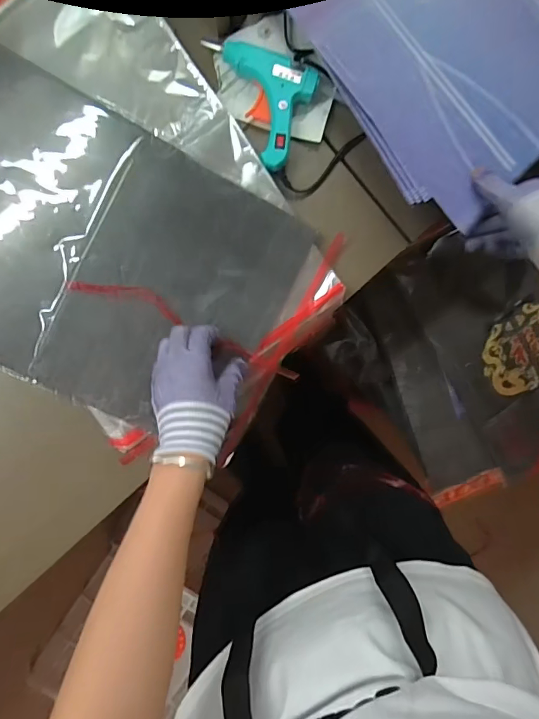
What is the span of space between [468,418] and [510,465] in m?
0.10

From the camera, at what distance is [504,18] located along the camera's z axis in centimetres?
47.6

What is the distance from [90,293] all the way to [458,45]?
473 mm

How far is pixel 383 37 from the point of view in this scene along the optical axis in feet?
1.52

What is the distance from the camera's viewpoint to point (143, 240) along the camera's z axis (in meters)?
0.46

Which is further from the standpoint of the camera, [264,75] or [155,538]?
[264,75]

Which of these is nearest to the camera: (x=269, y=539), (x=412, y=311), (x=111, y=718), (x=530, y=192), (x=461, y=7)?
(x=111, y=718)

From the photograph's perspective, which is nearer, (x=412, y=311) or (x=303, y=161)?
(x=303, y=161)

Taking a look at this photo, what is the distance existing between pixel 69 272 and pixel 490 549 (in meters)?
1.44

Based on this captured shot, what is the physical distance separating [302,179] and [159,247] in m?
0.17

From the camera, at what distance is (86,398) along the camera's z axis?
0.48 meters

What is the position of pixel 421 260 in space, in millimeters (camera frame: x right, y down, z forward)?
(227, -148, 663)

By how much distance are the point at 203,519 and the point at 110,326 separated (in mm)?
901

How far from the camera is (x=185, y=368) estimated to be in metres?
0.42

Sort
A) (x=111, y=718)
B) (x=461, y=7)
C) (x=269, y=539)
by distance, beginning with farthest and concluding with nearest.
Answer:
(x=269, y=539)
(x=461, y=7)
(x=111, y=718)

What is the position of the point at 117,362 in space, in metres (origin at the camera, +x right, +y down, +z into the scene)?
(-0.165, 0.003, 0.481)

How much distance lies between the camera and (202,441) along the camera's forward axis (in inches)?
15.62

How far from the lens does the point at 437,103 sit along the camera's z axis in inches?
18.76

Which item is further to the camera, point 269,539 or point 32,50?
point 269,539

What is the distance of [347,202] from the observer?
1.629 ft

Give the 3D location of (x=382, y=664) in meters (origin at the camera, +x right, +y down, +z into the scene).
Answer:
(0.083, 0.224, 0.324)

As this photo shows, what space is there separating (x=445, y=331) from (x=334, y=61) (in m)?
0.41

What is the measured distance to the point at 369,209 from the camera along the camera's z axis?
0.50 meters
